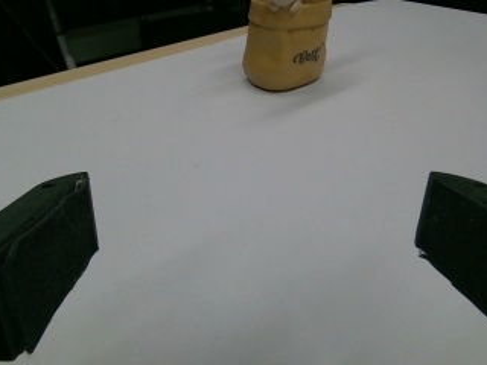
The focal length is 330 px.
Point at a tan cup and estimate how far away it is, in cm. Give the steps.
Location: (286, 46)
Edges: (247, 39), (327, 49)
Span in the image = sqrt((327 - 247)^2 + (49 - 39)^2) = 81 px
Real span ≈ 8.0 cm
Depth = focal length * real span / span in the image = 330 * 8.0 / 81 = 32.6 cm
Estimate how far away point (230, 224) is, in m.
0.199
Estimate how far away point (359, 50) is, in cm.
41.2
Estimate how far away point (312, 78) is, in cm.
33.7
